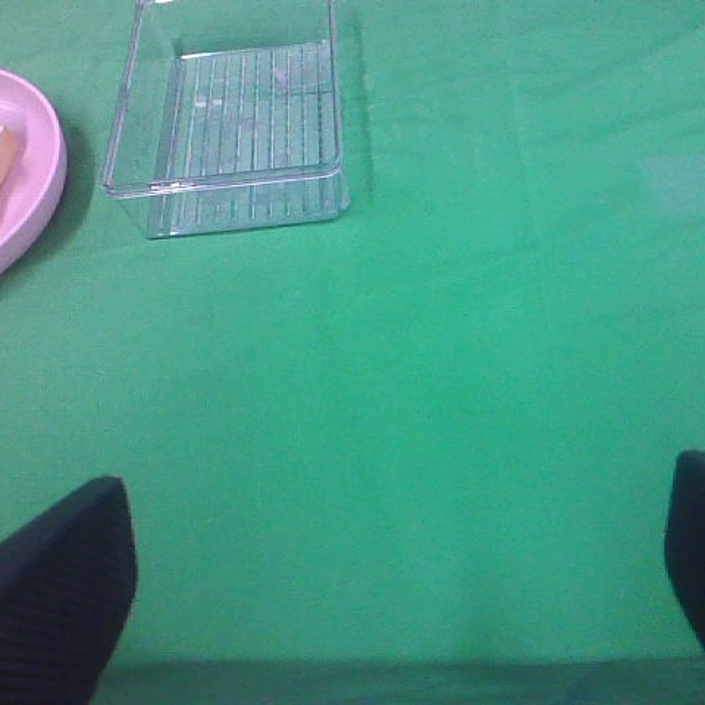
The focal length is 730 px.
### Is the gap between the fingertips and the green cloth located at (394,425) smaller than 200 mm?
No.

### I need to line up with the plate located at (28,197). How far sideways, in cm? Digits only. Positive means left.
+21.3

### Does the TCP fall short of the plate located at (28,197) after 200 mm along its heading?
Yes.

